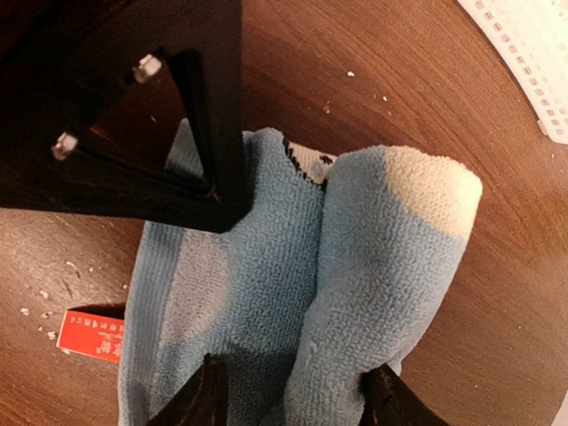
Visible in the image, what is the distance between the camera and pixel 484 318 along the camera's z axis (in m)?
0.157

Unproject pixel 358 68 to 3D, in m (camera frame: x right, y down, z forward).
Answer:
(0.035, -0.071, 0.137)

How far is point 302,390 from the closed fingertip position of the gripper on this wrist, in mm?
13

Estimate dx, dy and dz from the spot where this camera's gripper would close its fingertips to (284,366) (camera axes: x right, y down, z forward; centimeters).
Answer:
(-0.3, 0.0, 0.4)

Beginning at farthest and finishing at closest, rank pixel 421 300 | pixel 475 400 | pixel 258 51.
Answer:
pixel 475 400
pixel 258 51
pixel 421 300

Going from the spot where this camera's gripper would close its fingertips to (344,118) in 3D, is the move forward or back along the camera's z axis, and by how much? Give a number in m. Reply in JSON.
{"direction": "forward", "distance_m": 0.040}

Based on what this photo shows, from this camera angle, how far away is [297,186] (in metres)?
0.100

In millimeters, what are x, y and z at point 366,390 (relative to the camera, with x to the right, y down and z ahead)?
(24, 55, 80)

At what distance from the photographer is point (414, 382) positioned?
0.451 ft

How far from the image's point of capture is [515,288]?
170 millimetres

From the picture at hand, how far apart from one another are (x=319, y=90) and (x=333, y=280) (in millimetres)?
86

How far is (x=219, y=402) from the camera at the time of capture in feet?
0.269

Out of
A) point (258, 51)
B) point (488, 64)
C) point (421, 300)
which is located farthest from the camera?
point (488, 64)

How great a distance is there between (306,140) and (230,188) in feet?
0.168

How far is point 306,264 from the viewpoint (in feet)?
0.328

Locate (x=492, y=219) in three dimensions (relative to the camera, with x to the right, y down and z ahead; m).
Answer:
(0.130, 0.005, 0.162)

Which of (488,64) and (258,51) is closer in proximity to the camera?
(258,51)

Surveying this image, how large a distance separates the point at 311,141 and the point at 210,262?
6.5 cm

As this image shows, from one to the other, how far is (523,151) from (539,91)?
0.054 meters

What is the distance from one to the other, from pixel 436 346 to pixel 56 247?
19.0 cm

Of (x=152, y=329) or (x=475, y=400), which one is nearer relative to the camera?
(x=152, y=329)

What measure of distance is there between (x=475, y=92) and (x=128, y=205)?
0.210 meters

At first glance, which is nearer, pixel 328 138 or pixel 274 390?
pixel 274 390

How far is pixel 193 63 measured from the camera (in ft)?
0.176

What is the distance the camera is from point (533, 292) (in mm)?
180

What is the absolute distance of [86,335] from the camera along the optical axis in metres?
0.089

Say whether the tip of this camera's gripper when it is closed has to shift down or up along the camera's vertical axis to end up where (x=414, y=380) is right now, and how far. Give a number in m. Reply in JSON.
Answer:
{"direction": "down", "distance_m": 0.038}
